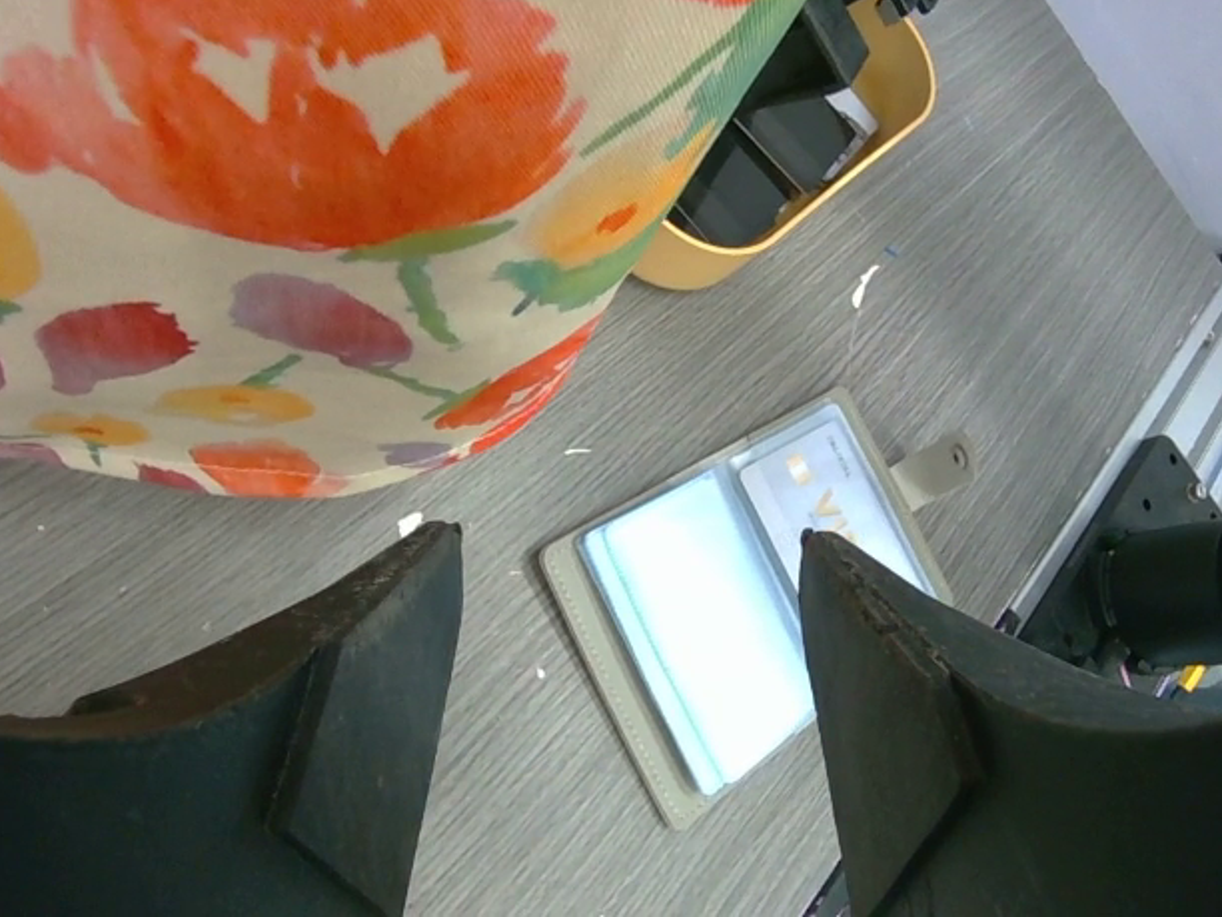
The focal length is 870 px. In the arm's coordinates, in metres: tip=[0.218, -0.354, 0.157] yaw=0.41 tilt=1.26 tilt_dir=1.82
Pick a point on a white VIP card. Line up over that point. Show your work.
White VIP card: pixel (809, 488)
Where the gripper would land: (428, 638)
Error right in the image ~ 0.139 m
Error up in the image ~ 0.065 m
Image right, in the arm's axes = (cos(yaw), sin(yaw)) = (cos(0.41), sin(0.41)) = (0.917, 0.399)
Image up, in the arm's axes = (-sin(yaw), cos(yaw)) = (-0.399, 0.917)
Move = error right * image right + error up * image up = 0.139 * (0.917, 0.399) + 0.065 * (-0.399, 0.917) = (0.102, 0.115) m
New position = tip + move = (0.218, -0.354) + (0.102, 0.115) = (0.320, -0.239) m
Distance to move = sqrt(0.102**2 + 0.115**2) = 0.154 m
Lined up to begin with (within 0.02 m)? 0.154 >= 0.02, so no
